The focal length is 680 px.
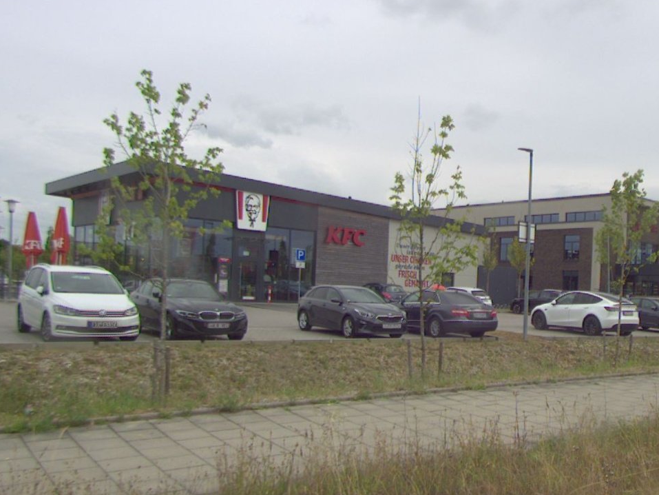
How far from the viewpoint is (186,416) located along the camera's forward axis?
7.09 metres

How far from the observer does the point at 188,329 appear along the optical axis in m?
16.5

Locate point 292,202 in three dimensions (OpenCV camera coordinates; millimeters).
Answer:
(-1939, -2412, 39571)

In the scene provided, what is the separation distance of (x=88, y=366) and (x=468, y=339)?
1035 centimetres

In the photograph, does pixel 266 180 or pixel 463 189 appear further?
pixel 266 180

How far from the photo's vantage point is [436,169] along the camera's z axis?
1354cm

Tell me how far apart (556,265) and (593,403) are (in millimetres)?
50330

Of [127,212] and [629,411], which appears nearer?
[629,411]

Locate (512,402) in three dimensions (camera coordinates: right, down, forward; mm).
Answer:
(2222, 1814, 8019)

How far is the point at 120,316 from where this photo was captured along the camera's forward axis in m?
15.8

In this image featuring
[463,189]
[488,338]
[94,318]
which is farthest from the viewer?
[488,338]

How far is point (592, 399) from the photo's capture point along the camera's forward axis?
816 cm

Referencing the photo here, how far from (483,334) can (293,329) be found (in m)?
5.95

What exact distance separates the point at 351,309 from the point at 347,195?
2280 cm

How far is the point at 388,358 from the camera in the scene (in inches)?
669

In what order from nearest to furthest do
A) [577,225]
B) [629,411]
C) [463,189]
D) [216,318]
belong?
1. [629,411]
2. [463,189]
3. [216,318]
4. [577,225]

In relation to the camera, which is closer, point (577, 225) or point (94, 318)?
point (94, 318)

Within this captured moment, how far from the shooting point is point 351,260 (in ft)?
137

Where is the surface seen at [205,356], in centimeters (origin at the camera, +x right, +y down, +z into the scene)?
(-261, 229, 1540)

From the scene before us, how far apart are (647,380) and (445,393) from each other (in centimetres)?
370

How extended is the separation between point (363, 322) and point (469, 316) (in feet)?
10.6

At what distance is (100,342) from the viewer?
15296 mm

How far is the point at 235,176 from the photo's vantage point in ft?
123
